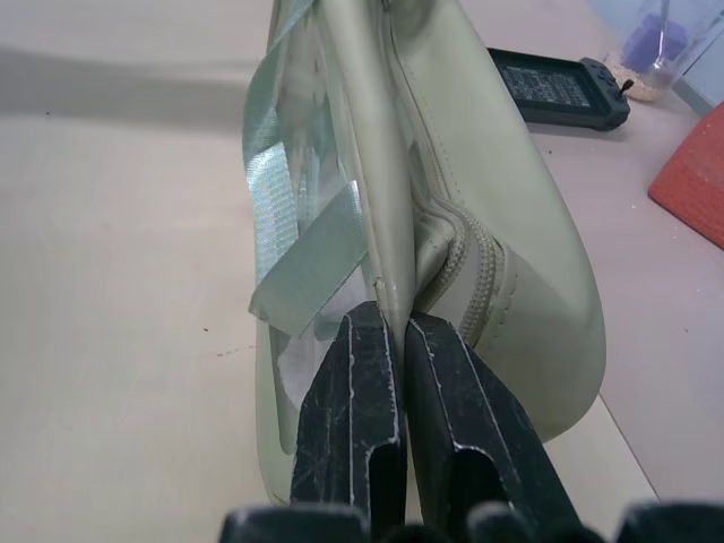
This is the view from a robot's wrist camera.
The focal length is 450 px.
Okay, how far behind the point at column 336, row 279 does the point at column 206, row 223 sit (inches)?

6.5

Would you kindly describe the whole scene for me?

A black two-fingered gripper reaches in from the bottom of the view and pinches the edge of a pale green bag with a zipper and a clear panel. The bag rests on a light-coloured surface. A dark handheld device, a clear container and something reddish-orange can be seen towards the upper right.

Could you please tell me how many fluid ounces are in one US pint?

16 fluid ounces

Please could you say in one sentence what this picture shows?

The picture shows a black gripper holding the edge of a pale green zippered bag on a light surface, with a few other items off to the right.

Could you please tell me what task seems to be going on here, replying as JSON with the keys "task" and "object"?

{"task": "gripping or handling a bag", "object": "pale green bag with a zipper"}

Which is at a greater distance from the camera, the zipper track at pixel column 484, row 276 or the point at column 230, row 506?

point at column 230, row 506

